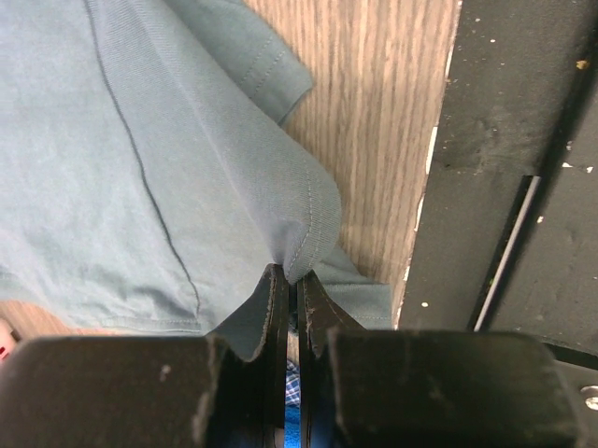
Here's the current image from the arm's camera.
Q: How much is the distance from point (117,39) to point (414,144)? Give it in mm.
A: Looks like 131 millimetres.
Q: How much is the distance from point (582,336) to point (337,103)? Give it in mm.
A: Looks like 145 millimetres.
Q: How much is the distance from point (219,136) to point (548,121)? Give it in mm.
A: Looks like 122 millimetres.
